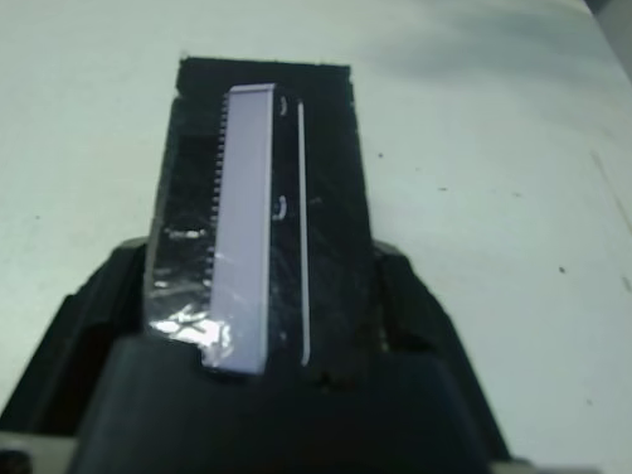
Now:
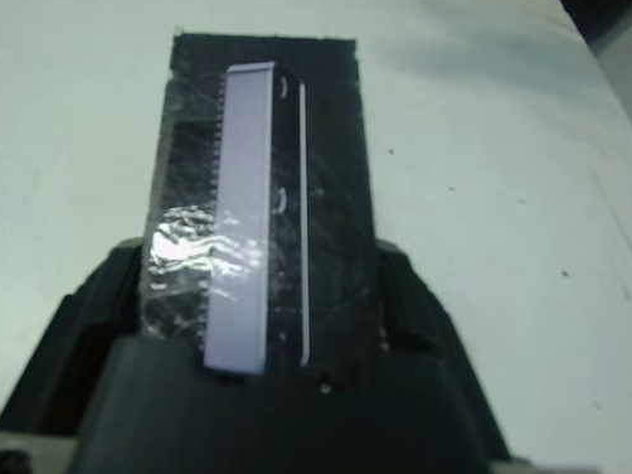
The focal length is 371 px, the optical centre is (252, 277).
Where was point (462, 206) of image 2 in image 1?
[457, 205]
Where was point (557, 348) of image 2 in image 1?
[552, 345]
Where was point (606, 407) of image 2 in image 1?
[601, 401]
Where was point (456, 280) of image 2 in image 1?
[450, 282]
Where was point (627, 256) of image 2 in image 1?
[629, 245]
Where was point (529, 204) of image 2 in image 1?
[527, 199]
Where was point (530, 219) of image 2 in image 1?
[527, 214]
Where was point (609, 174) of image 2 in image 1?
[613, 160]
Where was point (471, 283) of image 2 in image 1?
[466, 284]
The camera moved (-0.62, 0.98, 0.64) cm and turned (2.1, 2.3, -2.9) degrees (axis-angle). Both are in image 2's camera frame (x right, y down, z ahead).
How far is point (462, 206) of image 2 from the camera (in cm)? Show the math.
In image 1: (457, 205)
Lens distortion: small
Corrected for the turn = (457, 205) rotated by (-2.1, -2.3, 2.9) degrees = (440, 230)
Parallax in y = 230 - 206 = 24 px
Pixels from centre = 230 - 277 = -47 px
Depth = (focal length × move down - pixels from centre × move ahead) / parallax = (371 × 0.98 - (-47) × 0.64) / 24 = (363.58 - (-30.08)) / 24 = 393.66 / 24 = 16.4 cm
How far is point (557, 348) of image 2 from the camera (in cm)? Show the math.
In image 1: (552, 345)
Lens distortion: small
Corrected for the turn = (552, 345) rotated by (-2.1, -2.3, 2.9) degrees = (526, 371)
Parallax in x = 526 - 557 = -31 px
Pixels from centre = 526 - 252 = 274 px
Depth = (focal length × move right - pixels from centre × move ahead) / parallax = (371 × (-0.62) - 274 × 0.64) / (-31) = (-230.02 - 175.36) / (-31) = -405.38 / (-31) = 13.1 cm
